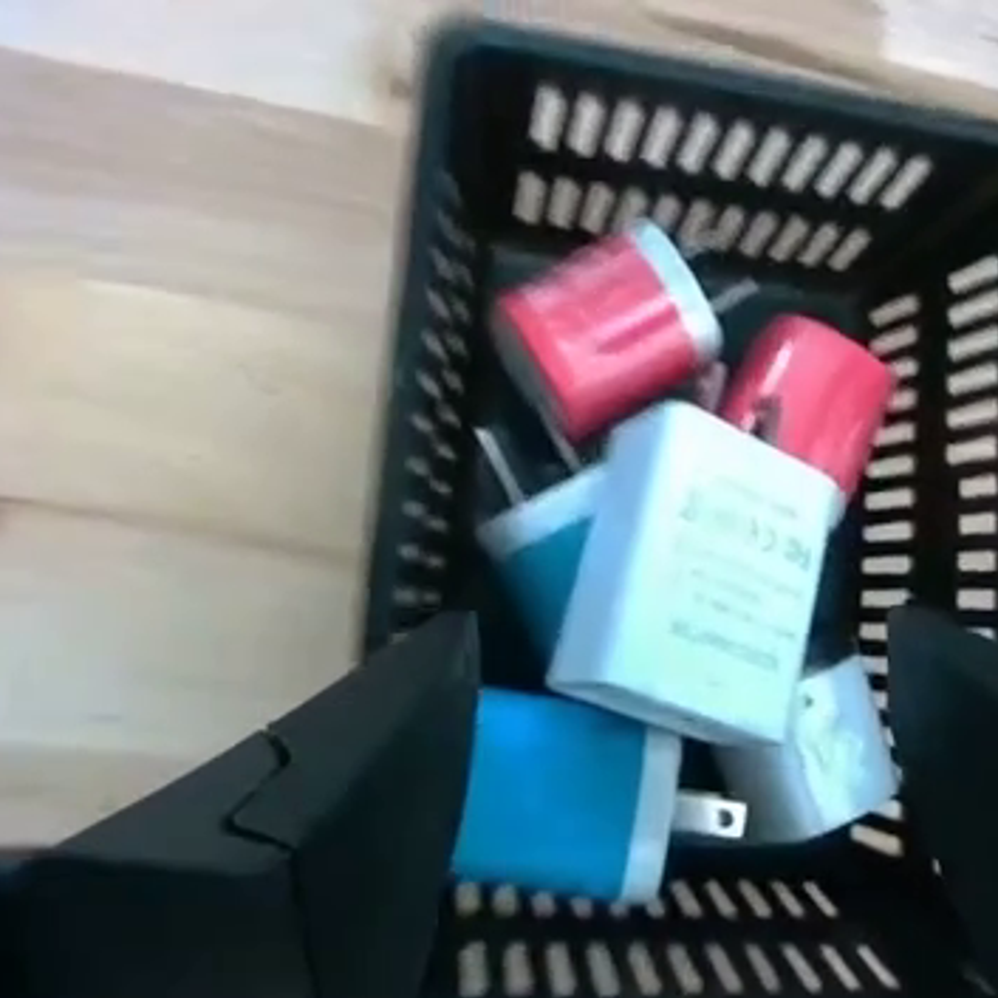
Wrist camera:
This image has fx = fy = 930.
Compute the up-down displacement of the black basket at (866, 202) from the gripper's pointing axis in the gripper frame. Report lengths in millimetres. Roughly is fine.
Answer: 48 up
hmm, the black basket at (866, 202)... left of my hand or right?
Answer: right
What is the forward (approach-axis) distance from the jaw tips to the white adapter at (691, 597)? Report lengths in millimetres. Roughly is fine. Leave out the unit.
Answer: 37
